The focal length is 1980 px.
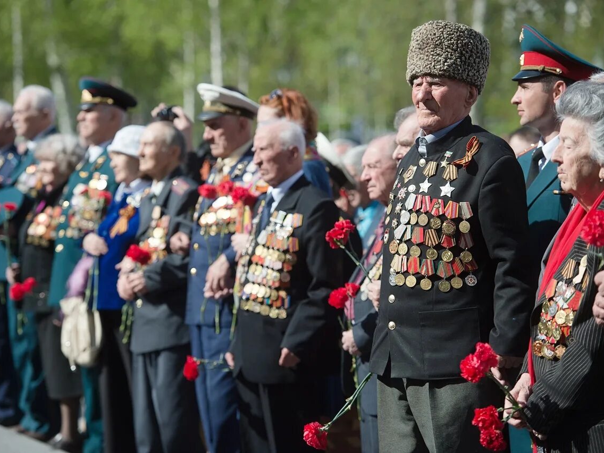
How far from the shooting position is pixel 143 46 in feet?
223

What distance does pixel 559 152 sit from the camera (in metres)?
6.93

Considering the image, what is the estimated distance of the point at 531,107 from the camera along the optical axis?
879cm

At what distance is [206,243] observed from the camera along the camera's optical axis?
1210 cm

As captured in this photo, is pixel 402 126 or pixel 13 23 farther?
pixel 13 23

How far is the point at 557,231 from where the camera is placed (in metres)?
7.65

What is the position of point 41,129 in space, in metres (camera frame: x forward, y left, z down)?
(17.43, 2.29, -0.85)

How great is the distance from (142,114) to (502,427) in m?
72.2

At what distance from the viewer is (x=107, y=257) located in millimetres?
13313

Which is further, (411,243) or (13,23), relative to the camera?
(13,23)

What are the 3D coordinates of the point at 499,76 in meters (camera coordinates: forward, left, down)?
(51.75, -5.16, -3.91)

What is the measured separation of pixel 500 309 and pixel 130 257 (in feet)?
17.5

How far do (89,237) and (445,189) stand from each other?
6.26 m

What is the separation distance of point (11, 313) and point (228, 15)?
1804 inches

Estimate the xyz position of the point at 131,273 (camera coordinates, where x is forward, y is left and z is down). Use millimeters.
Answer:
(12690, 1092, 298)

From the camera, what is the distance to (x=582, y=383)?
649cm

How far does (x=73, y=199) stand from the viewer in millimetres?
14452

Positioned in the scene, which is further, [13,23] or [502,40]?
[13,23]

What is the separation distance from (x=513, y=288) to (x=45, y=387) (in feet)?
29.8

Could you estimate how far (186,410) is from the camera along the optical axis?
1262cm

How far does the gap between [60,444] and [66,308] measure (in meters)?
1.57

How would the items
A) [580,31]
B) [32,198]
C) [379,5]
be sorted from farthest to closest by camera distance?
[379,5], [580,31], [32,198]

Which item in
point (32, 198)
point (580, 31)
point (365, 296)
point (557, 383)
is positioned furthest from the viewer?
point (580, 31)
